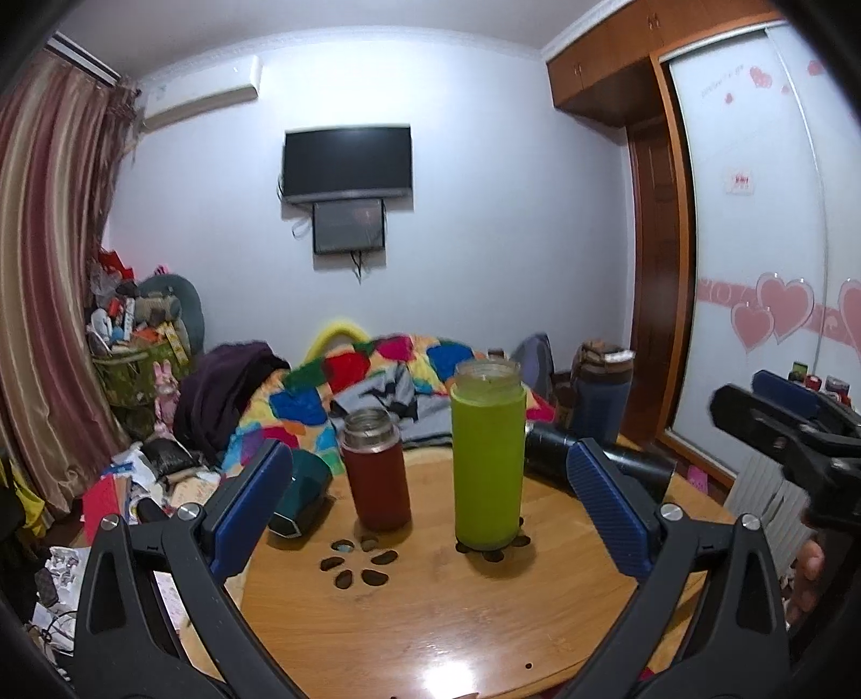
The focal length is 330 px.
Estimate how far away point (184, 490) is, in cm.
57.4
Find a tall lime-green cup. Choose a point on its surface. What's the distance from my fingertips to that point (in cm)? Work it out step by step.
Where the fingertips would meet: pixel (430, 434), depth ≈ 13.1 cm
Tall lime-green cup: pixel (488, 394), depth ≈ 23.9 cm
Forward = object depth − fingertip depth = 23.9 − 13.1 = 10.8 cm
Right of the fingertips ≈ 4.3 cm
Down from the fingertips ≈ -0.1 cm
Straight-line distance = √(forward² + right² + down²) = √(10.8² + 4.3² + (-0.1)²) = 11.6 cm
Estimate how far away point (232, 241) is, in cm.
161.3
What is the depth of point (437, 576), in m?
0.25
